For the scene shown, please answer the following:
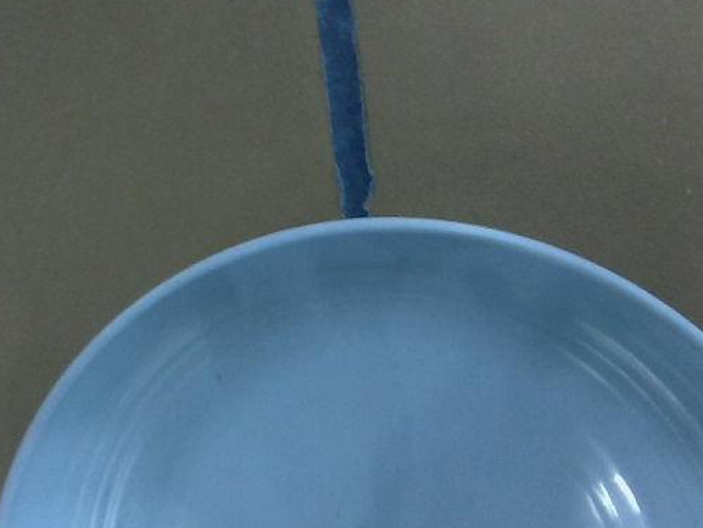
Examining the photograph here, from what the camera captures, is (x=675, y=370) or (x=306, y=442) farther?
(x=306, y=442)

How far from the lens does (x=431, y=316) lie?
0.17 m

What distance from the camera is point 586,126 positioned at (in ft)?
0.54

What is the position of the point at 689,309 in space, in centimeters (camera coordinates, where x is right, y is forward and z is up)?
(8.4, 16.5, -1.1)

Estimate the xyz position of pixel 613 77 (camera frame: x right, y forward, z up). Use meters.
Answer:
(0.065, 0.164, 0.047)

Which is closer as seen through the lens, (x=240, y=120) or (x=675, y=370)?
(x=675, y=370)

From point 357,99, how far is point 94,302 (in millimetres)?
93

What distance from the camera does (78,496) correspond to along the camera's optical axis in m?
0.17

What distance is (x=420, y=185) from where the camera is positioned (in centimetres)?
16.9

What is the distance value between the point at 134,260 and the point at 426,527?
0.348ft

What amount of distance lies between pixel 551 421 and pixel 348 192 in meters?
0.08

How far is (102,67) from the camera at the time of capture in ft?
0.58

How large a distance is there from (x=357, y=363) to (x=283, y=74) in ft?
0.26

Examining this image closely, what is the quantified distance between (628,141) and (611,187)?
0.01m

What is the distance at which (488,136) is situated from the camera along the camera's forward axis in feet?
0.55

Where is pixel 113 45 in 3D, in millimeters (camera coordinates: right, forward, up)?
(-66, 175, 61)

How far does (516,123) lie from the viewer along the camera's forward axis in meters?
0.17

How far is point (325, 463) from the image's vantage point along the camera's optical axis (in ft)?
0.56

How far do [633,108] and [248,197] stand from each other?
0.10 m

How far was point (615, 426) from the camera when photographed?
16.3 centimetres
